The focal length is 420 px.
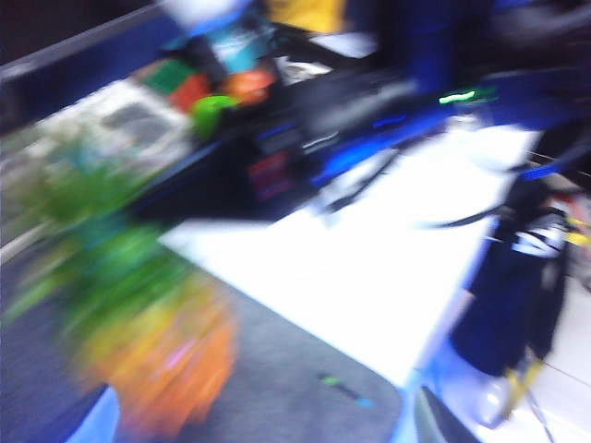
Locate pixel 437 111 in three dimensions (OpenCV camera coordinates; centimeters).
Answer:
(7.9, -6.6, 24.8)

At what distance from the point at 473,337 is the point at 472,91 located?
105.1 cm

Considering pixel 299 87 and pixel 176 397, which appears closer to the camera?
pixel 299 87

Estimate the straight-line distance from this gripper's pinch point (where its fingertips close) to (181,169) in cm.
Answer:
15.7

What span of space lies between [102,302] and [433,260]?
385 mm

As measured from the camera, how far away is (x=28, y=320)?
397 mm

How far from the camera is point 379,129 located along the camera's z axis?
9.37 inches

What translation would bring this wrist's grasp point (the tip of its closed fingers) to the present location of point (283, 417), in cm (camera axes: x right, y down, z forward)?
(-0.7, 12.5, 25.6)

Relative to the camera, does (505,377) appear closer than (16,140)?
No

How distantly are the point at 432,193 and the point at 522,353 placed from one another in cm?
74.6

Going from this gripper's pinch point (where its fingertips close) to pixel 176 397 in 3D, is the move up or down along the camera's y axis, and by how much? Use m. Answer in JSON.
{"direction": "down", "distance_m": 0.085}

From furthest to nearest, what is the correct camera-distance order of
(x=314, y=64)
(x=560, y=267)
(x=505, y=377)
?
(x=505, y=377)
(x=560, y=267)
(x=314, y=64)

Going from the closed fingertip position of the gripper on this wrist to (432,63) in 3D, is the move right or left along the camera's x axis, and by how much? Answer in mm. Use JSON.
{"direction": "right", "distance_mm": 79}

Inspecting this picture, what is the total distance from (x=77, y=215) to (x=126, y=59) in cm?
53.6

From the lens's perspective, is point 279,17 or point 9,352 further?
point 279,17

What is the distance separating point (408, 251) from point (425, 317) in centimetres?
9.0

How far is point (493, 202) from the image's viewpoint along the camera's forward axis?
58.9cm

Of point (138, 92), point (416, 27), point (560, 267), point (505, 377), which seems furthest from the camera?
point (505, 377)

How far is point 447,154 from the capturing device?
25.77 inches

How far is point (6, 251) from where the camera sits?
1.442ft

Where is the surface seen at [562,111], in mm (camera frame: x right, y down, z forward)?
(144, -62, 233)

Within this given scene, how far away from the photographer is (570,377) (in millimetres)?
1206

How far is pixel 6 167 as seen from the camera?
0.493 meters

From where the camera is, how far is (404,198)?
1.905 ft

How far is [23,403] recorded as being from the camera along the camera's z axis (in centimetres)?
34.7

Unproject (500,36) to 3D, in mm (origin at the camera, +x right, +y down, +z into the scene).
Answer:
(105, -99, 225)

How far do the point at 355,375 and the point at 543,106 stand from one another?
263 millimetres
